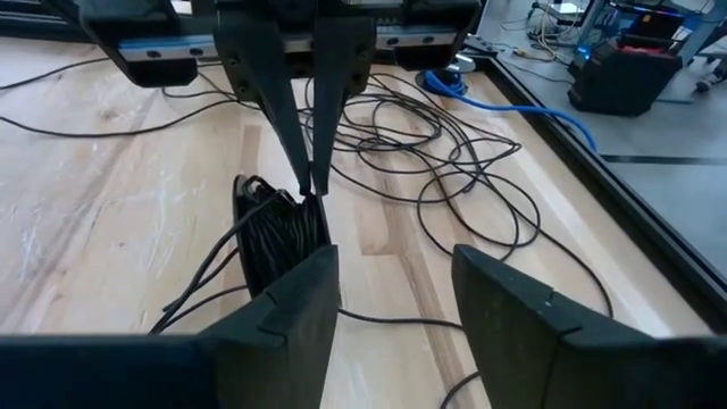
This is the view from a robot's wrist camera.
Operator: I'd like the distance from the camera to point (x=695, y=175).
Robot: ~197 centimeters.
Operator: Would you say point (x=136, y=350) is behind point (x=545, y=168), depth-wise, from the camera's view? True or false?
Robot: False.
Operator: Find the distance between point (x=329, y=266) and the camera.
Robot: ~9 centimeters.
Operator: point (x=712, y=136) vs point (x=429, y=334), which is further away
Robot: Point (x=712, y=136).
